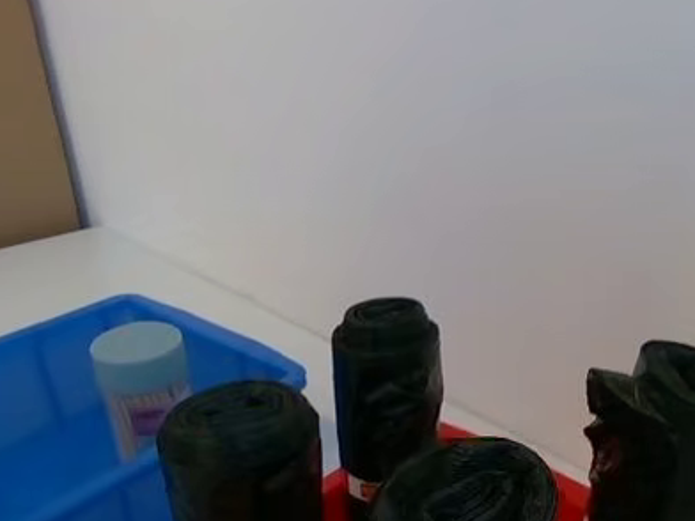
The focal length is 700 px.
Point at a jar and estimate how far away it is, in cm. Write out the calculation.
Pixel: (139, 378)
Edges: (104, 399), (188, 371)
Span in the image = √((188 − 104)² + (399 − 371)²) = 89 px
Physical span ≈ 4.7 cm
Distance = focal length × physical span ÷ span in the image = 700 × 4.7 ÷ 89 = 37.0 cm
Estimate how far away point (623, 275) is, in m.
0.377
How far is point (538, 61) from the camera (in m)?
0.363
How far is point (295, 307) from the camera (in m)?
0.594
